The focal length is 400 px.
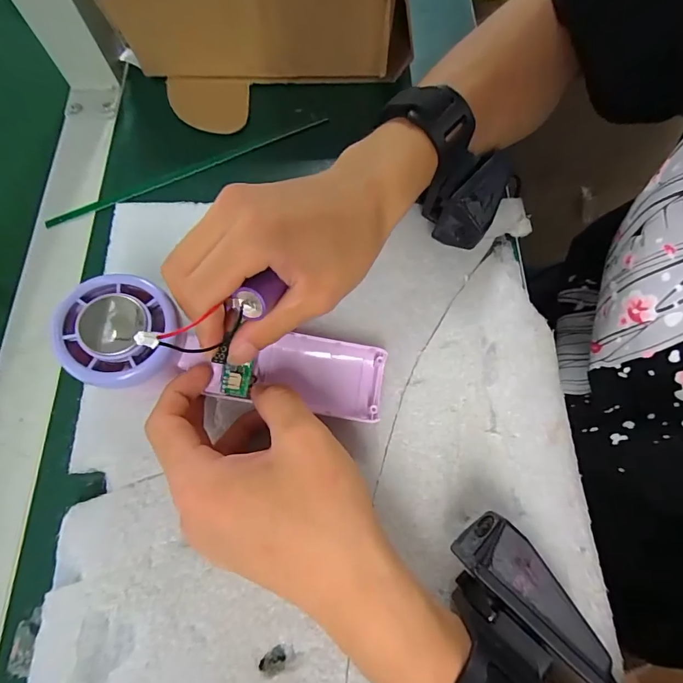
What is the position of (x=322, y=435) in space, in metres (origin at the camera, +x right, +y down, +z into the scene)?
(-0.008, 0.040, 0.172)

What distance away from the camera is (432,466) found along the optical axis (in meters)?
0.222

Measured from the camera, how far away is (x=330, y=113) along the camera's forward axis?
0.322 metres

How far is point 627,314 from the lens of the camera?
22.4 centimetres

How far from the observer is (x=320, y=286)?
0.198 meters

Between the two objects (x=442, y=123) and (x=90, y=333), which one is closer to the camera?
(x=90, y=333)

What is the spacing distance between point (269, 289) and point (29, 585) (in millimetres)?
204

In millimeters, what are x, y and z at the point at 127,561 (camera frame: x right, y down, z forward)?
(-110, 113, 206)

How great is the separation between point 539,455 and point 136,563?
0.222 meters

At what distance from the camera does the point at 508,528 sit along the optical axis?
17.8 cm

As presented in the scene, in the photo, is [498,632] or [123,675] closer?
[498,632]

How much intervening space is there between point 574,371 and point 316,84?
1.003ft

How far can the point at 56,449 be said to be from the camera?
239 mm

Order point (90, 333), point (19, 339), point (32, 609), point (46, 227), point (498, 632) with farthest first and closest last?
1. point (46, 227)
2. point (19, 339)
3. point (32, 609)
4. point (90, 333)
5. point (498, 632)

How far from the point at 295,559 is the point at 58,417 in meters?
0.187

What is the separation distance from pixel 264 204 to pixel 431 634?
0.182m

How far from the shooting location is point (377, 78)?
32.8 centimetres

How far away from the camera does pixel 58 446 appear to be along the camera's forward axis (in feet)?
0.782

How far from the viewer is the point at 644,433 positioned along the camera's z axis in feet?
0.724

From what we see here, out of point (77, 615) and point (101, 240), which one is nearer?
point (77, 615)

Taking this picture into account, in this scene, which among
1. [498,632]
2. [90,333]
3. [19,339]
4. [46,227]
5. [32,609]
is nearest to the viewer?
[498,632]

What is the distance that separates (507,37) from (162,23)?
0.240 meters

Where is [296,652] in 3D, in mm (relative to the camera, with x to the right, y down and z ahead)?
(-22, 153, 198)
